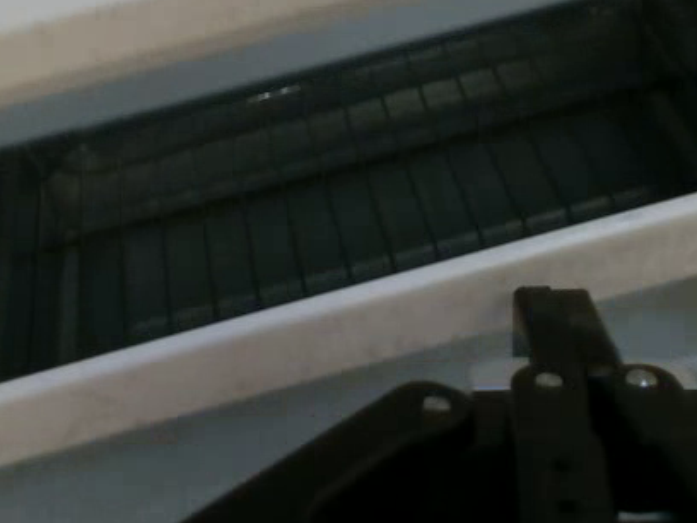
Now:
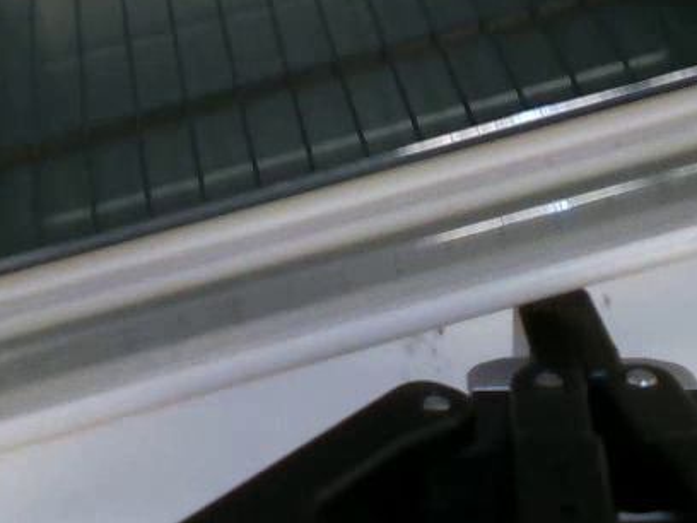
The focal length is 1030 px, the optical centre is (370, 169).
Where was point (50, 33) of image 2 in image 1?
[139, 307]
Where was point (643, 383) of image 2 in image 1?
on the gripper
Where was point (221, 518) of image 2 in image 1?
on the gripper
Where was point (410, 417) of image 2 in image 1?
on the gripper
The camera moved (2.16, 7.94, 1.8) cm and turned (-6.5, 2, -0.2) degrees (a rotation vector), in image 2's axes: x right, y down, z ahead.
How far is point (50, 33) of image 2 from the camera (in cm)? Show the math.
Same point in image 1: (139, 307)
Lens distortion: small
Corrected for the turn = (139, 307) rotated by (6.5, -2, 0.2) degrees = (103, 189)
Disparity in y = 189 − 33 = 156 px
Pixels from centre = 189 − 169 = 20 px
Depth = (focal length × move down − pixels from centre × move ahead) / disparity = (1030 × 7.94 − 20 × 1.8) / 156 = (8178.2 − 36) / 156 = 8142.2 / 156 = 52.2 cm
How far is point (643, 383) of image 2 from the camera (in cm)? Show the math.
Same point in image 1: it moves with the camera, so can't triangulate
Estimated depth ≈ 13.6 cm
